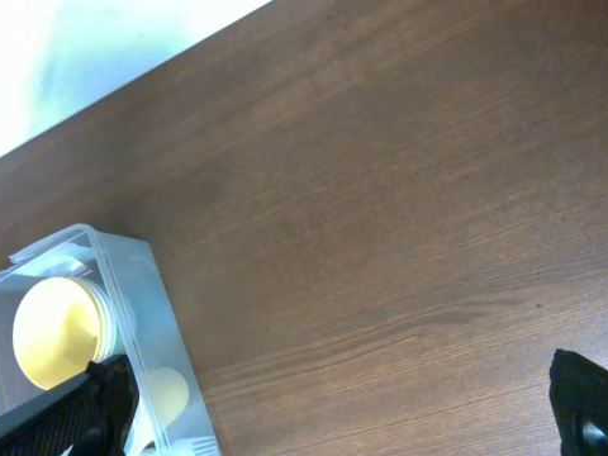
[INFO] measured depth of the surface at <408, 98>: 0.426 m
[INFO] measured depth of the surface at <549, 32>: 0.385 m
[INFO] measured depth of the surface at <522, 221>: 0.377 m
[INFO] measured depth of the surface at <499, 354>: 0.373 m
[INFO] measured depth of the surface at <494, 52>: 0.401 m
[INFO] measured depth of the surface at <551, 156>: 0.374 m
